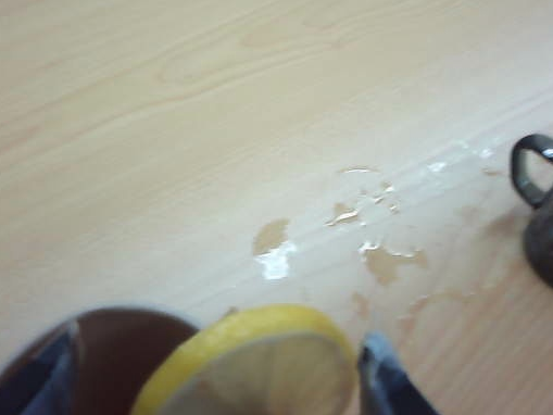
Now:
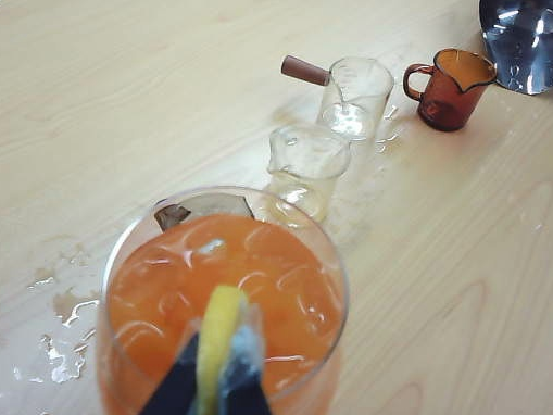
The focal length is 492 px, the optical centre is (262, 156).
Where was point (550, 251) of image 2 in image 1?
out of view
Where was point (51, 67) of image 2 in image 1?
out of view
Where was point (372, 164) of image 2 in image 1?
out of view
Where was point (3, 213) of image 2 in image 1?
[289, 130]
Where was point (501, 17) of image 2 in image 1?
out of view
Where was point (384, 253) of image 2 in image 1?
out of view
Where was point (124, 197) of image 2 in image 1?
[435, 129]
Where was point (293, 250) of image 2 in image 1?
moved
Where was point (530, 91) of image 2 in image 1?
out of view
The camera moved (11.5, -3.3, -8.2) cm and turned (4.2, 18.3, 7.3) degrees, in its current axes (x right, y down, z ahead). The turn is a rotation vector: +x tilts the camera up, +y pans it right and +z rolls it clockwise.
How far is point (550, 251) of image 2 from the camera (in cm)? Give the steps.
Same point in image 1: out of view, so can't triangulate
Estimated depth: about 40.1 cm
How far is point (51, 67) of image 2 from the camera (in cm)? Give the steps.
Same point in image 1: out of view, so can't triangulate
Estimated depth: about 49.6 cm
